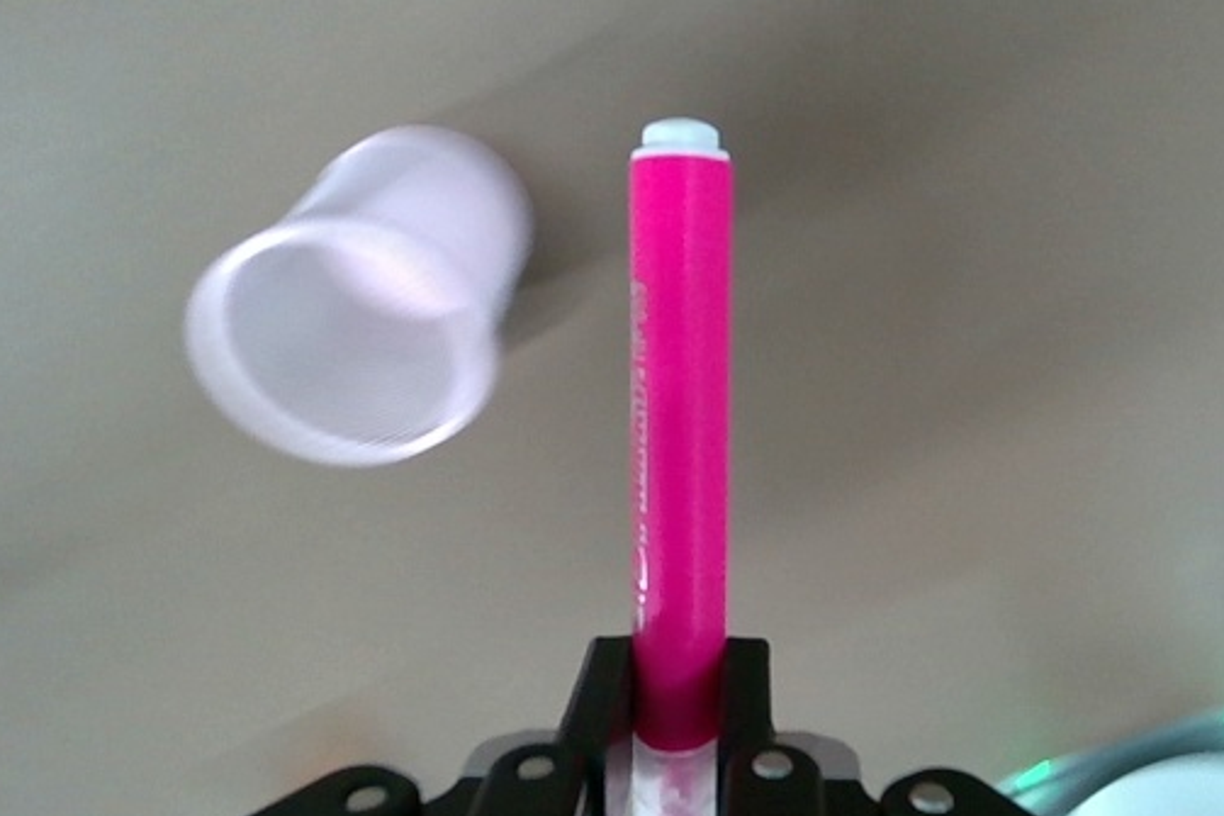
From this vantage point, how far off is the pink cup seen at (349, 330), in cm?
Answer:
about 36.8 cm
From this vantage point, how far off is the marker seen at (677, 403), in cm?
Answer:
about 13.6 cm
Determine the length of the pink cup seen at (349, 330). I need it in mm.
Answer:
about 136 mm
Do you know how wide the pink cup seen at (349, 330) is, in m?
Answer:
about 0.087 m
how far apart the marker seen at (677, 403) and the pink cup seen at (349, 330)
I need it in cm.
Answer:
about 27.3 cm
